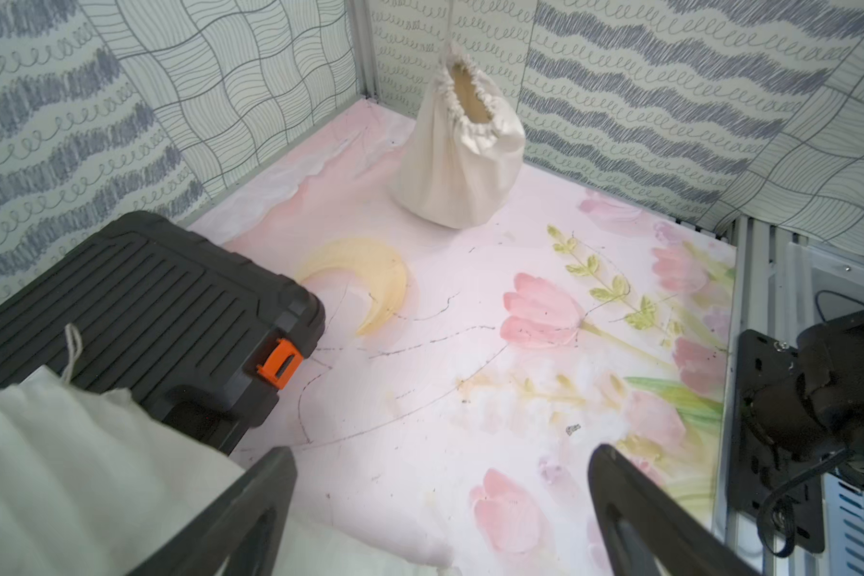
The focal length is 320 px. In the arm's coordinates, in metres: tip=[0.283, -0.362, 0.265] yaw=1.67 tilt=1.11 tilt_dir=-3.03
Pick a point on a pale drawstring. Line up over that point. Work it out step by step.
Pale drawstring: pixel (74, 341)
Where the gripper would land: (447, 514)
Gap right in the picture ≈ -0.338 m
Gap up in the picture ≈ 0.119 m
Picture right, in the arm's axes = (cos(yaw), sin(yaw)) = (cos(1.67), sin(1.67)) = (-0.099, 0.995)
Picture up, in the arm's axes = (-sin(yaw), cos(yaw)) = (-0.995, -0.099)
Move = gap right × picture right + gap up × picture up = -0.338 × (-0.099, 0.995) + 0.119 × (-0.995, -0.099) = (-0.085, -0.348) m
New position = tip + move = (0.283, -0.362) + (-0.085, -0.348) = (0.198, -0.710) m
Length of the move = √((-0.085)² + (-0.348)²) = 0.358 m
Lined up before the move (within 0.02 m)? 0.358 ≥ 0.02, so no
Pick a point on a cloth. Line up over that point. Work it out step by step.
Cloth: pixel (100, 481)
Where the gripper would land: (447, 514)
Gap right in the picture ≈ -0.200 m
Gap up in the picture ≈ 0.009 m
Picture right, in the arm's axes = (cos(yaw), sin(yaw)) = (cos(1.67), sin(1.67)) = (-0.099, 0.995)
Picture up, in the arm's axes = (-sin(yaw), cos(yaw)) = (-0.995, -0.099)
Move = gap right × picture right + gap up × picture up = -0.200 × (-0.099, 0.995) + 0.009 × (-0.995, -0.099) = (0.011, -0.200) m
New position = tip + move = (0.283, -0.362) + (0.011, -0.200) = (0.294, -0.562) m
Length of the move = √(0.011² + (-0.200)²) = 0.200 m
Lined up before the move (within 0.02 m)? 0.200 ≥ 0.02, so no
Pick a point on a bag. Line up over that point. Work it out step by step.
Bag: pixel (464, 147)
Where the gripper would land: (447, 514)
Gap right in the picture ≈ 0.023 m
Gap up in the picture ≈ 0.284 m
Picture right, in the arm's axes = (cos(yaw), sin(yaw)) = (cos(1.67), sin(1.67)) = (-0.099, 0.995)
Picture up, in the arm's axes = (-sin(yaw), cos(yaw)) = (-0.995, -0.099)
Move = gap right × picture right + gap up × picture up = 0.023 × (-0.099, 0.995) + 0.284 × (-0.995, -0.099) = (-0.285, -0.005) m
New position = tip + move = (0.283, -0.362) + (-0.285, -0.005) = (-0.002, -0.367) m
Length of the move = √((-0.285)² + (-0.005)²) = 0.285 m
Lined up before the move (within 0.02 m)? 0.285 ≥ 0.02, so no
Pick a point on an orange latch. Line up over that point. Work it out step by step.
Orange latch: pixel (285, 358)
Where the gripper would land: (447, 514)
Gap right in the picture ≈ -0.156 m
Gap up in the picture ≈ 0.116 m
Picture right, in the arm's axes = (cos(yaw), sin(yaw)) = (cos(1.67), sin(1.67)) = (-0.099, 0.995)
Picture up, in the arm's axes = (-sin(yaw), cos(yaw)) = (-0.995, -0.099)
Move = gap right × picture right + gap up × picture up = -0.156 × (-0.099, 0.995) + 0.116 × (-0.995, -0.099) = (-0.100, -0.167) m
New position = tip + move = (0.283, -0.362) + (-0.100, -0.167) = (0.183, -0.529) m
Length of the move = √((-0.100)² + (-0.167)²) = 0.195 m
Lined up before the move (within 0.02 m)? 0.195 ≥ 0.02, so no
